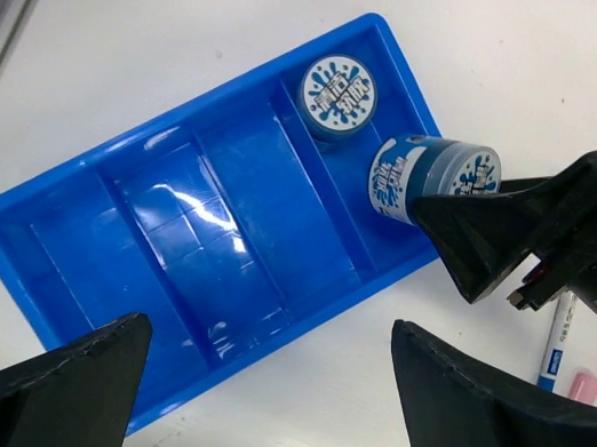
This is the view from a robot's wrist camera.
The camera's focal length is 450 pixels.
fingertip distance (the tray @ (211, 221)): 11 inches.
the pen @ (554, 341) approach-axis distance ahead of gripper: 7 inches.
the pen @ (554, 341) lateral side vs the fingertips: Right.
